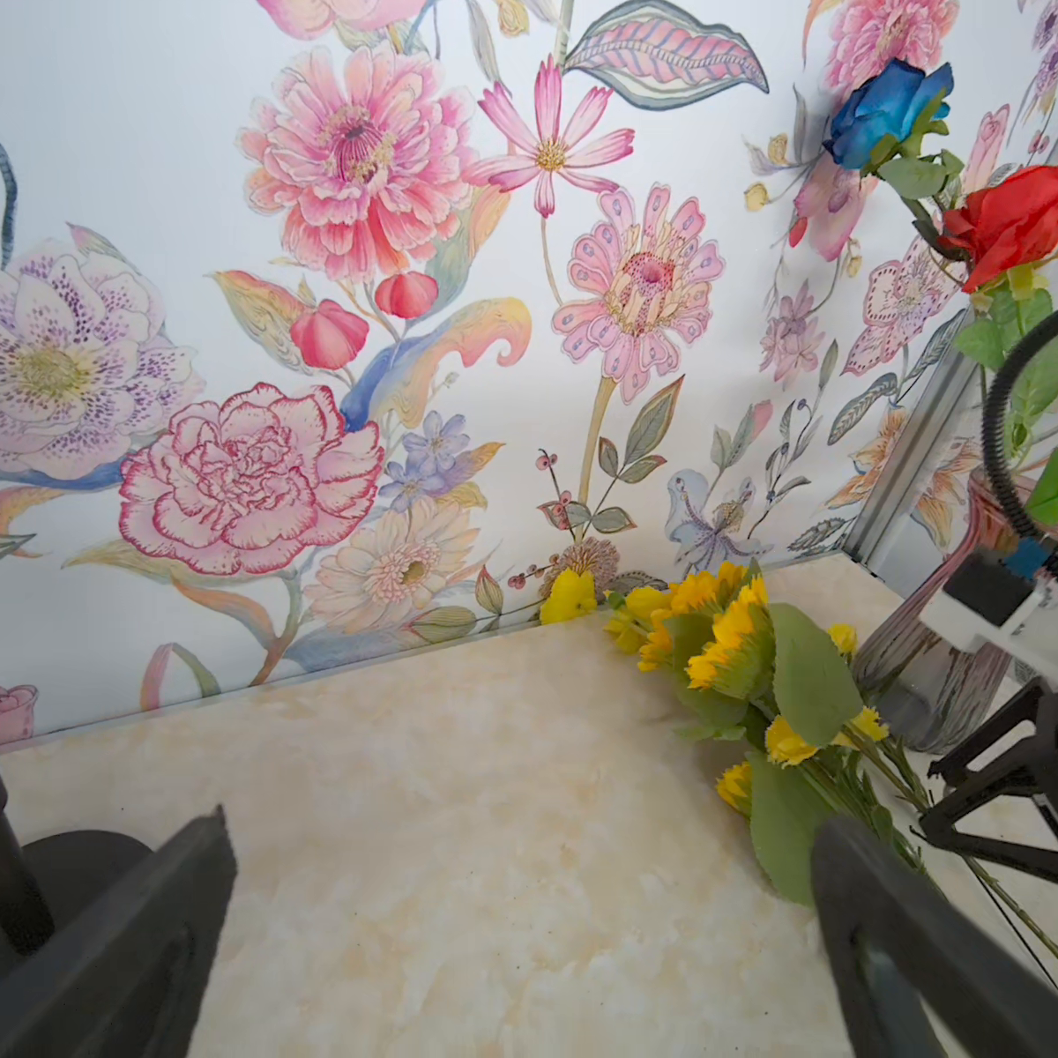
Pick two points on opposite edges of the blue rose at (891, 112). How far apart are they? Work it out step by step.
True size ≈ 4.5 cm
Edge pixels: (867, 82), (910, 135)
Size in the image = √((910 − 867)² + (135 − 82)²) = 68 px
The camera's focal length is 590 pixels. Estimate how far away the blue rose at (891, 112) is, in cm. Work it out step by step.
Depth = focal length × true size / size in the image = 590 × 4.5 / 68 = 39.0 cm
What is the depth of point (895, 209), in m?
0.53
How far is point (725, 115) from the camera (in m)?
0.41
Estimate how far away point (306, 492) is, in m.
0.40
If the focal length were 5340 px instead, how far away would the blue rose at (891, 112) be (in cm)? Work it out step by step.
Depth = focal length × true size / size in the image = 5340 × 4.5 / 68 = 353.4 cm
